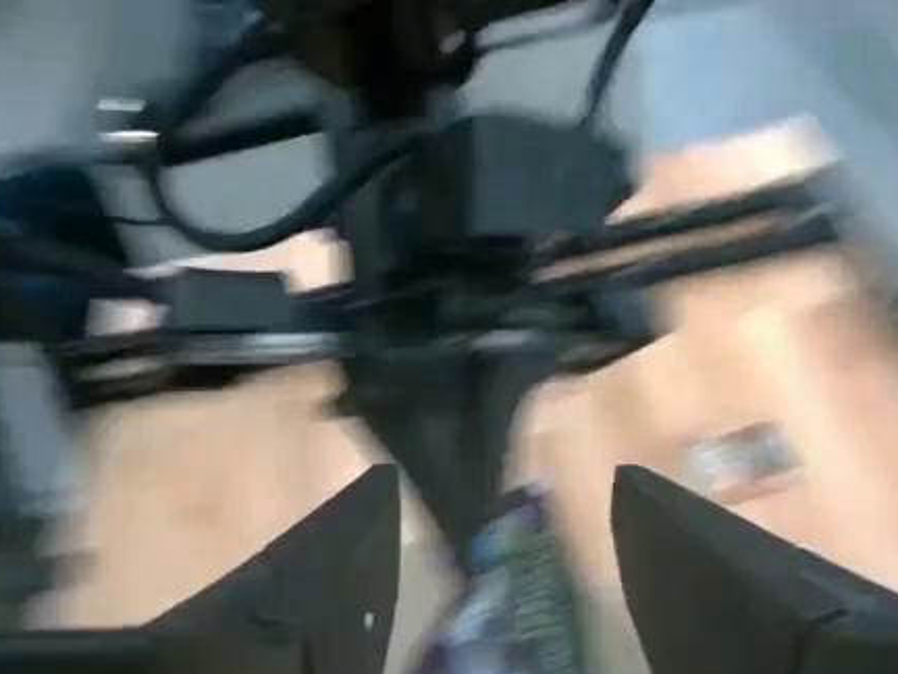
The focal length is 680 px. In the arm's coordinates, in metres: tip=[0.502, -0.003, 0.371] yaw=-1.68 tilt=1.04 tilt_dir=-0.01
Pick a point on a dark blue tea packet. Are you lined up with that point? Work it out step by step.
Dark blue tea packet: pixel (504, 658)
Spot straight below the gripper: (544, 647)
Gap right in the image ≈ -0.011 m
Gap up in the image ≈ 0.001 m
Image right, in the arm's axes = (cos(yaw), sin(yaw)) = (cos(-1.68), sin(-1.68)) = (-0.109, -0.994)
Image up, in the arm's axes = (-sin(yaw), cos(yaw)) = (0.994, -0.109)
Move = gap right × image right + gap up × image up = -0.011 × (-0.109, -0.994) + 0.001 × (0.994, -0.109) = (0.002, 0.011) m
Goal = tip + move = (0.502, -0.003) + (0.002, 0.011) = (0.504, 0.008) m
Distance to move = √(0.002² + 0.011²) = 0.011 m
Lined up (within 0.02 m)? 0.011 < 0.02, so yes
